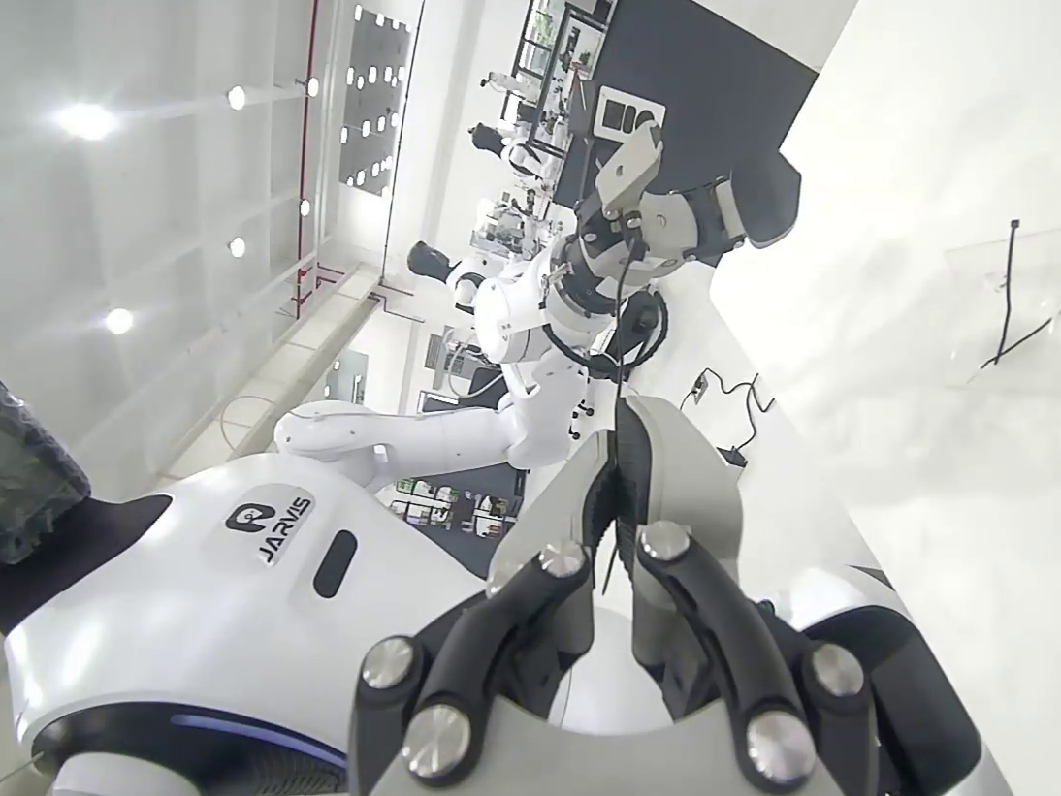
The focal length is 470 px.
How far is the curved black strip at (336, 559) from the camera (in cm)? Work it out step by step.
Real span ≈ 6.2 cm
Endpoints: (320, 595), (350, 532)
Apparent span = √((350 − 320)² + (595 − 532)²) = 70 px
Distance from the camera = focal length × real span / apparent span = 470 × 6.2 / 70 = 41.6 cm
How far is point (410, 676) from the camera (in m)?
0.07
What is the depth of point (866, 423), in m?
0.41
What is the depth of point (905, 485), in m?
0.36
